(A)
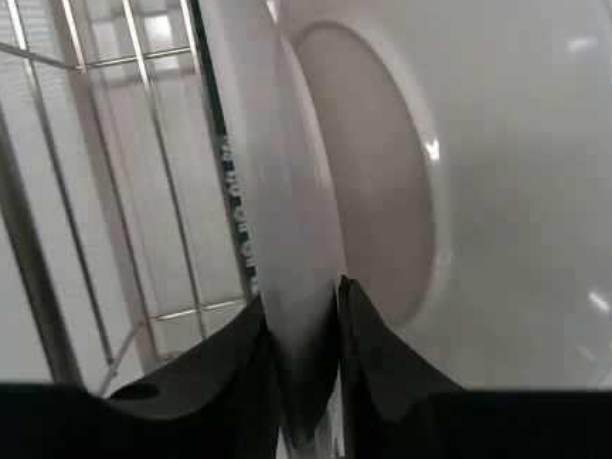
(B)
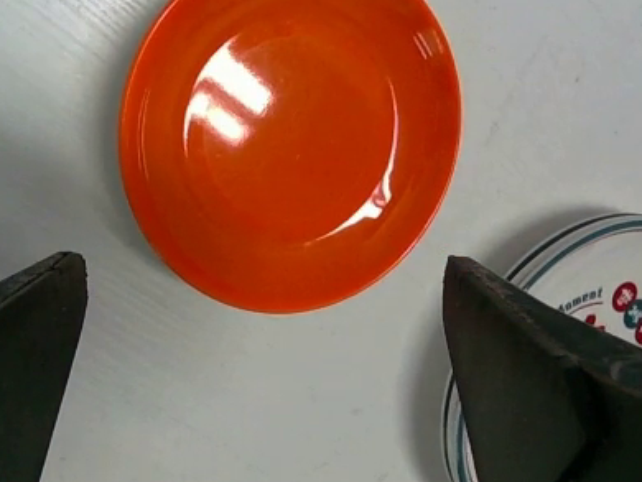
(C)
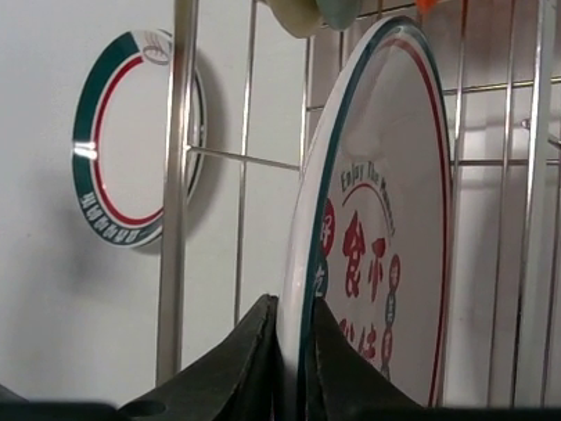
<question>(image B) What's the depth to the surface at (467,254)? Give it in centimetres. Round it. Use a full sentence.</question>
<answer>The camera sees the surface at (467,254) at a depth of 34 centimeters.</answer>
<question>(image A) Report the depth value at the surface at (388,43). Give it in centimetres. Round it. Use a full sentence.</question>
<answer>The z-distance from the camera to the surface at (388,43) is 16 centimeters.</answer>
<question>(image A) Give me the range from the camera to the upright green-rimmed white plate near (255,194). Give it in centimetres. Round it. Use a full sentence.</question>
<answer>The upright green-rimmed white plate near (255,194) lies at roughly 10 centimeters from the camera.</answer>
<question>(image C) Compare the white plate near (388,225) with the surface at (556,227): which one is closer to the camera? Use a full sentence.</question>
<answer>Between the white plate near (388,225) and the surface at (556,227), the lens is nearest to the white plate near (388,225).</answer>
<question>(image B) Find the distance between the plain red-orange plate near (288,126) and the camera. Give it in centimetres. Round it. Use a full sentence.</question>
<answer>The photo places the plain red-orange plate near (288,126) at a depth of 27 centimeters.</answer>
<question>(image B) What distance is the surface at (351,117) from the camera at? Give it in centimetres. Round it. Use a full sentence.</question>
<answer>The distance between the lens and the surface at (351,117) is 28 centimeters.</answer>
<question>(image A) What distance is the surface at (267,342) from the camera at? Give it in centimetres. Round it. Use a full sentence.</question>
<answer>The distance from the camera to the surface at (267,342) comes out to 10 centimeters.</answer>
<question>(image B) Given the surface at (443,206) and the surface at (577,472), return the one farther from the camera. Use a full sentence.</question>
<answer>Between the surface at (443,206) and the surface at (577,472), the more distant from the lens is the surface at (443,206).</answer>
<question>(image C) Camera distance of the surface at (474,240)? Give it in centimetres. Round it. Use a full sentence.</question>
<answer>In camera coordinates, the surface at (474,240) has a depth of 30 centimeters.</answer>
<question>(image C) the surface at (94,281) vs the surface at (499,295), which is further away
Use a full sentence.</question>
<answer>Between the surface at (94,281) and the surface at (499,295), the one lying at greater depth is the surface at (94,281).</answer>
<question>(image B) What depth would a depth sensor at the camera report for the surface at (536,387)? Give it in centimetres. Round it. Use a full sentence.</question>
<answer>The distance between the lens and the surface at (536,387) is 10 centimeters.</answer>
